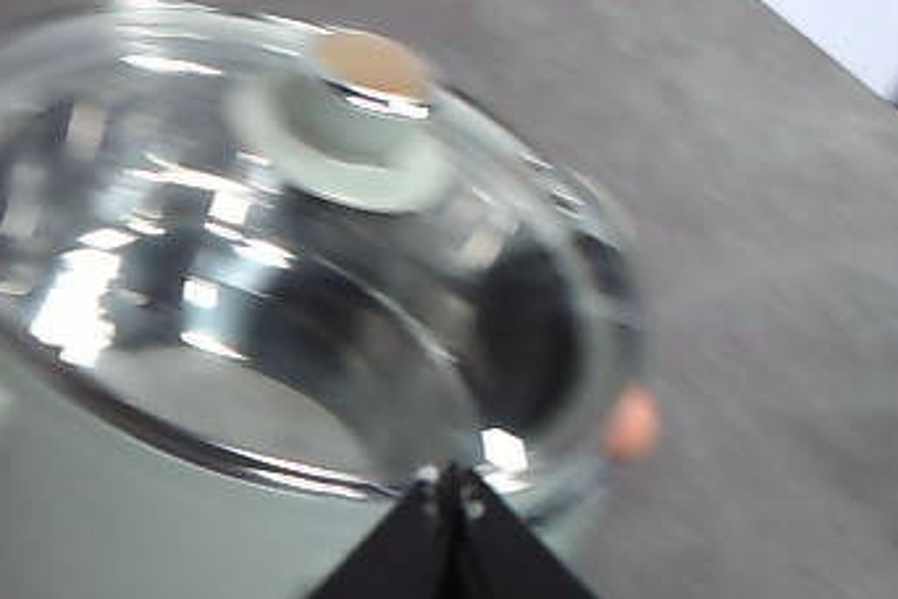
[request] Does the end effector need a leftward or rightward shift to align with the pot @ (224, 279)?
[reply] The lateral correction needed for the pot @ (224, 279) is to the left.
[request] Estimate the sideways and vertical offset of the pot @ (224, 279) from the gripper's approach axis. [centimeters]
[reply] To center the pot @ (224, 279) on the tool axis, the gripper moves 8.9 cm left and 9.6 cm down.
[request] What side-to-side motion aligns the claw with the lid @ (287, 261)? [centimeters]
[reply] Lining my fingers up with the lid @ (287, 261) takes a sideways move of 6.4 cm left.
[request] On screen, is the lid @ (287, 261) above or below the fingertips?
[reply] The lid @ (287, 261) appears above the fingertips in the image.
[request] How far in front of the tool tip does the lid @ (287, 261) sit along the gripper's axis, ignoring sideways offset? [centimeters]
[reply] The lid @ (287, 261) lies ahead of the gripper tips, along the gripper axis, by 32.1 cm.
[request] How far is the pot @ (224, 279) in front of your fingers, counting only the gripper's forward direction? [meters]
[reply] Measured along the approach axis, the fingertips are short of the pot @ (224, 279) by 0.323 m.
